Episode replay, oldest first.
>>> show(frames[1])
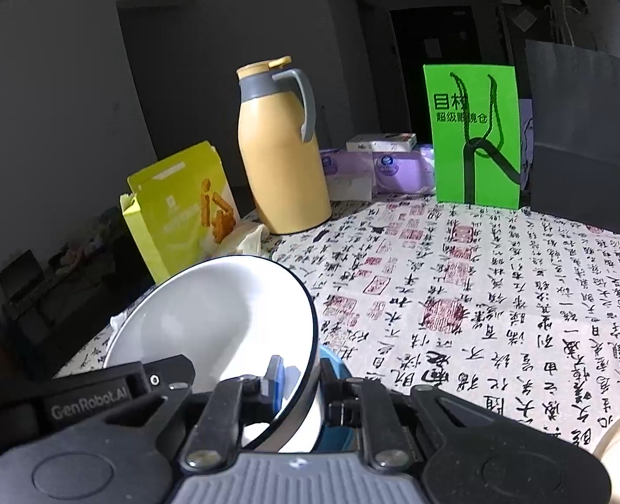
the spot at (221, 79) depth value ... 276.6 centimeters
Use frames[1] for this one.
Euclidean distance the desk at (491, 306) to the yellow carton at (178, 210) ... 46.2 centimeters
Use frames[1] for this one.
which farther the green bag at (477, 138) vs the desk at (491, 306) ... the green bag
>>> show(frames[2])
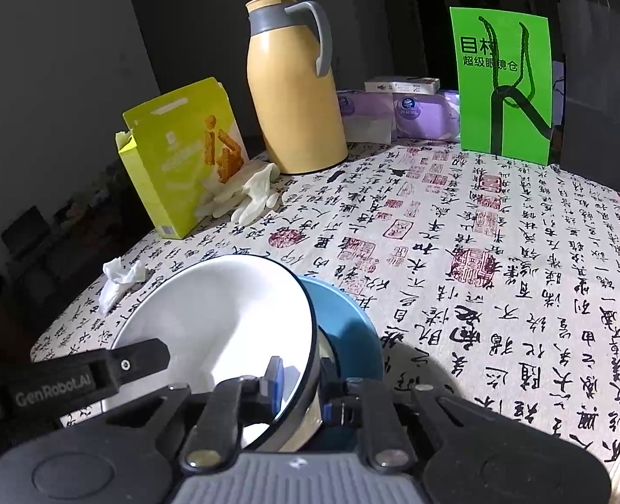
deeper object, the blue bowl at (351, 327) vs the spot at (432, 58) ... the spot at (432, 58)
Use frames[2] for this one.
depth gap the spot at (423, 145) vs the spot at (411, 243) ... 24.3 centimeters
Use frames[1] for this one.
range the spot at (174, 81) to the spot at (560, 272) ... 323.1 centimeters
